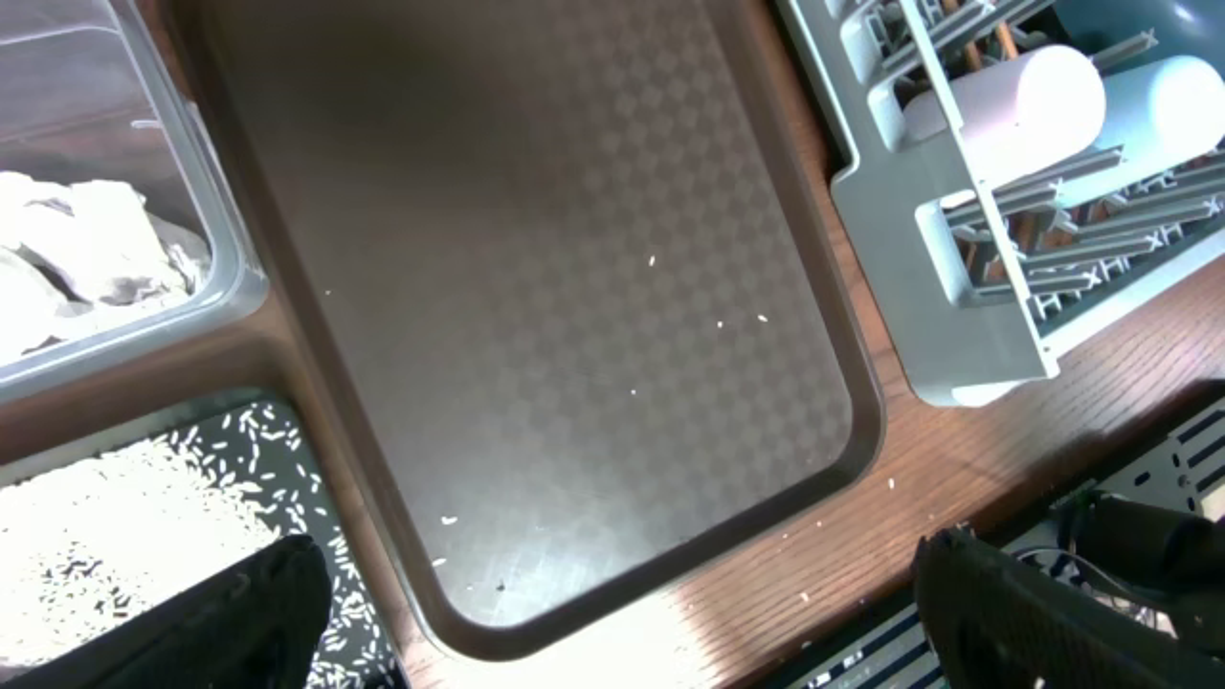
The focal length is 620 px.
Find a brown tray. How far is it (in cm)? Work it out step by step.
Position in the image: (512, 171)
Opposite edges: (310, 342), (788, 149)
Span in pixels = √((788 - 310)² + (342 - 149)²) = 515 px
Physical span ≈ 29.6 cm
Distance from the camera = focal length × physical span / span in pixels = 620 × 29.6 / 515 = 35.6 cm
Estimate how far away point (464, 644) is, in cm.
32.6
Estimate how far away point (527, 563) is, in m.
0.342
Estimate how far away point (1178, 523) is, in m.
0.365
